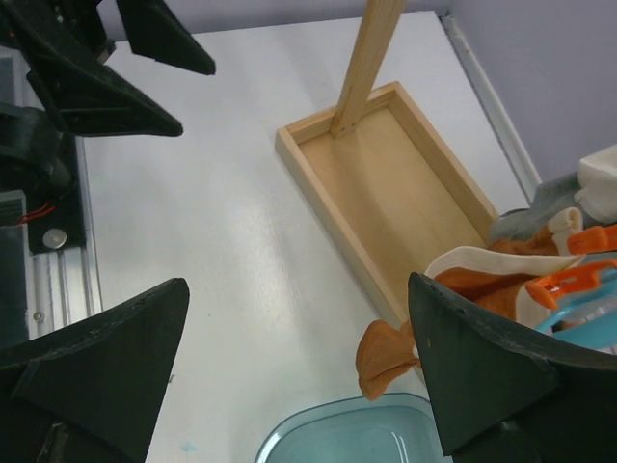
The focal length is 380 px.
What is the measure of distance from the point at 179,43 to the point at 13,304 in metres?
0.420

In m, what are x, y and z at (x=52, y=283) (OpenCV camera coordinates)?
(-0.349, 0.066, 0.510)

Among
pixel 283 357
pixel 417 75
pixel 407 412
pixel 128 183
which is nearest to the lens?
pixel 407 412

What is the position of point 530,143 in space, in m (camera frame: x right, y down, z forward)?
(0.412, -0.170, 0.706)

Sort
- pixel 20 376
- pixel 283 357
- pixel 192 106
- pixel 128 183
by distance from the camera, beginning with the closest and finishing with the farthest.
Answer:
1. pixel 20 376
2. pixel 283 357
3. pixel 128 183
4. pixel 192 106

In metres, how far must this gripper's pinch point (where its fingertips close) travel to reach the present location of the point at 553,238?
0.253

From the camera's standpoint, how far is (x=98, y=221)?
1.797 ft

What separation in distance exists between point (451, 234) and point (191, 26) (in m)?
0.592

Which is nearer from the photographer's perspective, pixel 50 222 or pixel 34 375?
pixel 34 375

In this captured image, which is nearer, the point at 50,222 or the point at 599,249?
the point at 599,249

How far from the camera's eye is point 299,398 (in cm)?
50.7

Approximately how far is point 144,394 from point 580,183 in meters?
0.474

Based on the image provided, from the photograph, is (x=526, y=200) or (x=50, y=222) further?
(x=526, y=200)

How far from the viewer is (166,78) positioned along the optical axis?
646 mm

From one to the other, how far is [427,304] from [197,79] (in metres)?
0.648

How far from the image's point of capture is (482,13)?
2.465 ft

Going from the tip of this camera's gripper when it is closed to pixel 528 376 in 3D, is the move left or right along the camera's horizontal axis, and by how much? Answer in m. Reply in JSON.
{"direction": "right", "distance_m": 0.043}

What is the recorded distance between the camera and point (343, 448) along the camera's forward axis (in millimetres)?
492

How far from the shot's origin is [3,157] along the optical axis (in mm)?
413

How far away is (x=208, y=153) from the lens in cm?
60.9

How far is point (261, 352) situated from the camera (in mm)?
520

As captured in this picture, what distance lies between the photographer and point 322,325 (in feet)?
1.785

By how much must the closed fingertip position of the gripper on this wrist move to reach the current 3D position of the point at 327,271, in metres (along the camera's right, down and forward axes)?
(0.030, 0.037, 0.422)

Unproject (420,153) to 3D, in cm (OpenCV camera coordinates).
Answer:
(19.2, -14.0, 66.2)

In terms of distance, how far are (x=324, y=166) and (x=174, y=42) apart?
1.141 feet

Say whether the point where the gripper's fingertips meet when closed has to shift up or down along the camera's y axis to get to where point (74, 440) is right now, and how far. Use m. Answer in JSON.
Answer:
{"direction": "down", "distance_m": 0.024}

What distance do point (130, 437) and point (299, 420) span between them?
0.360 m
